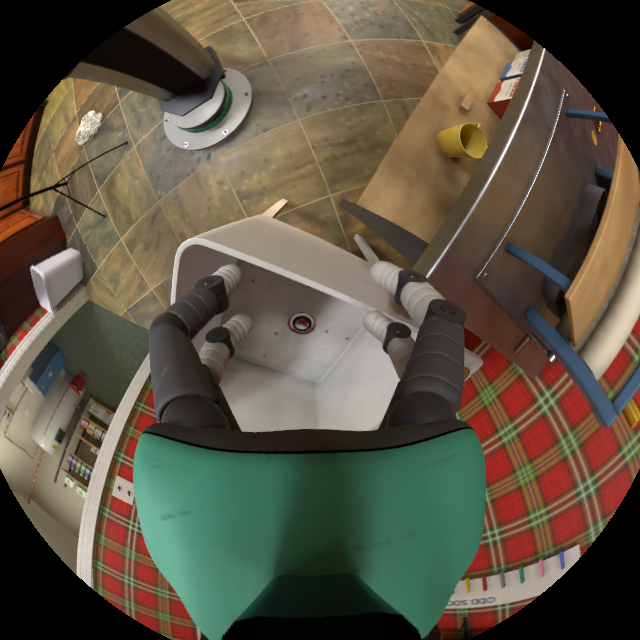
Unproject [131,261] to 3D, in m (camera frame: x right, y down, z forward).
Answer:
(-1.252, -0.388, 0.980)

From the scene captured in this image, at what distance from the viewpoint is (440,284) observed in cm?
20.6

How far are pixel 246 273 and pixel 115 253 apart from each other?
1.295 metres

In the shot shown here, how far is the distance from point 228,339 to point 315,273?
17.3 centimetres

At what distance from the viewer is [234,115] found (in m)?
0.584

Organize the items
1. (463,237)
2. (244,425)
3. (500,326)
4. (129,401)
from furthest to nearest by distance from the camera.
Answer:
(129,401) > (244,425) > (500,326) > (463,237)

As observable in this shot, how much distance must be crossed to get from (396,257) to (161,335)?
1.213 metres

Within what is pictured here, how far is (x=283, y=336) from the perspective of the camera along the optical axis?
694mm

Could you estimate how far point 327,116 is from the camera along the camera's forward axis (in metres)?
0.658

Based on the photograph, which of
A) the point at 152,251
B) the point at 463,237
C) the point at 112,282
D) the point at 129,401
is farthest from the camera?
the point at 112,282

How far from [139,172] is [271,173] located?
0.810 m

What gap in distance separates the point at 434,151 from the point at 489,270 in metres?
0.706

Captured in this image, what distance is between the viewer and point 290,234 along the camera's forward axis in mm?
408

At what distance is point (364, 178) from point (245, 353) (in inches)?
37.33

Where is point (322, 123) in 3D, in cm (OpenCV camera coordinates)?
(1.1, -90.3, 68.1)

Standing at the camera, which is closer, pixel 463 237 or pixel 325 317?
pixel 463 237

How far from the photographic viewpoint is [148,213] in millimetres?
831

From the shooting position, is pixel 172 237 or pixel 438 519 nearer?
pixel 438 519

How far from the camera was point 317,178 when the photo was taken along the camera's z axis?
2.793ft

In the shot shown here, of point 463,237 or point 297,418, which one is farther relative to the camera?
point 297,418

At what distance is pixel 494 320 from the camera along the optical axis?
0.797 ft

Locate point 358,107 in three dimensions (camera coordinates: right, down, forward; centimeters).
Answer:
(18.0, -99.3, 62.5)

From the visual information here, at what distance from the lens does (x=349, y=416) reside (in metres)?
0.595
